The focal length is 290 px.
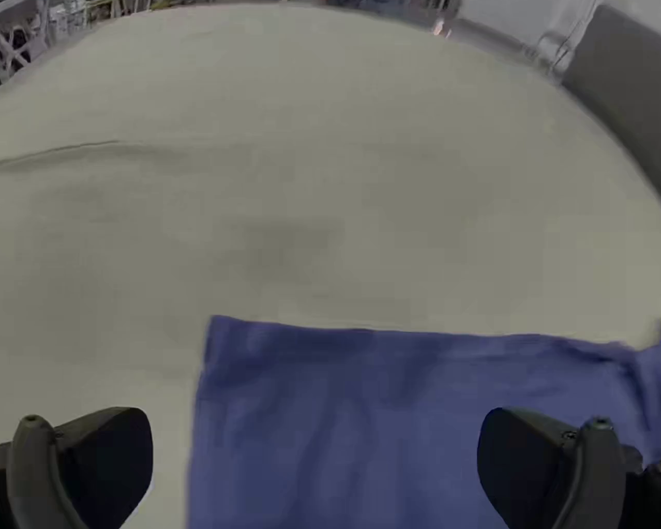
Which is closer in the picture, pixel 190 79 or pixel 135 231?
pixel 135 231

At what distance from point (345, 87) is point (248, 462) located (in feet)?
1.44

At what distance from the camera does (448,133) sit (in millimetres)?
347

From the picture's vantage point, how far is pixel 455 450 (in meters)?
0.14

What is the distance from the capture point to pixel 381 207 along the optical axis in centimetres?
24.7

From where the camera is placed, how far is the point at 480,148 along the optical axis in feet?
1.13

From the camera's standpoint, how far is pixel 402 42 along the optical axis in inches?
24.16

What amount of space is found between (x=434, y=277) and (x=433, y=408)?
0.319ft

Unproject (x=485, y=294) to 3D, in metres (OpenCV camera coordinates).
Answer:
(0.124, 0.024, 0.215)

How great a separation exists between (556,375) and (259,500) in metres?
0.23

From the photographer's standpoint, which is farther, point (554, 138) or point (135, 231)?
point (554, 138)

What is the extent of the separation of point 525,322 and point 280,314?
193 millimetres

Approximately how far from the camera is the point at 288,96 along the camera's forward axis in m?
0.33

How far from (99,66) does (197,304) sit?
1.899ft

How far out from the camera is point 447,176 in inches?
11.46

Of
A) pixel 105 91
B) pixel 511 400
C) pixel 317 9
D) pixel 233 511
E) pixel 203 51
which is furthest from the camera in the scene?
pixel 317 9

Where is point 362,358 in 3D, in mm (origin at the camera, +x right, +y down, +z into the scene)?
(19, 56, 171)

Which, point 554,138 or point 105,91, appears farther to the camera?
point 554,138

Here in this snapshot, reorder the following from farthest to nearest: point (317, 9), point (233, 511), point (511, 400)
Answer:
point (317, 9), point (511, 400), point (233, 511)

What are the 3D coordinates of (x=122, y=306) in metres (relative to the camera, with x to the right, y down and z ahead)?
(-0.139, 0.028, 0.164)

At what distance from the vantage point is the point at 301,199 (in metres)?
0.24

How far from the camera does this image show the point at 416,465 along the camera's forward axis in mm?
138

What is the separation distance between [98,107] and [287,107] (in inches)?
10.78
